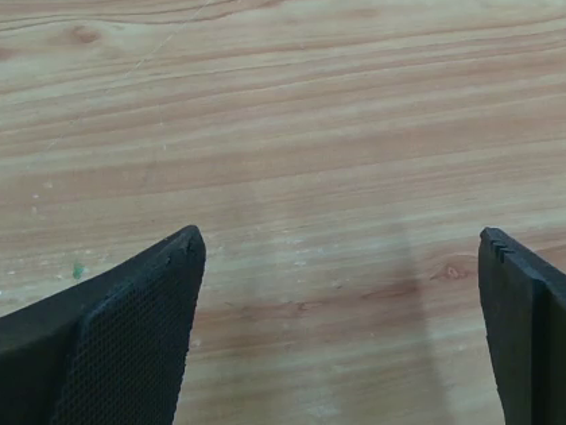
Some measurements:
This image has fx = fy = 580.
Q1. distance from camera to the point at [351, 337], in millimeters? Leave out the unit.
A1. 191

Q2. How far does the point at [103, 267] sit from the point at [286, 277], in millimeters? Leave out the unit.
A2. 58

Q3. What depth would a depth sensor at the camera report for the point at [286, 277], in millimeters? Leave out the unit.
A3. 196

Q4. What distance separates the point at [398, 228] from the camera, in millimeters? Leave out the unit.
A4. 203

Q5. Please report the distance between the lens and the point at [558, 414]. (in millimeters) Leave out the unit.
A5. 87

Q6. How distant is the point at [351, 337] from the point at [398, 228], in millimeters? Leave out the unit.
A6. 41

Q7. What is the Euclidean distance between the point at [120, 208] and the point at [558, 414], in millimeters? Leave out the unit.
A7. 152

Q8. How far back from the lens is the point at [103, 267], in millimeters? Leave out the unit.
A8. 194

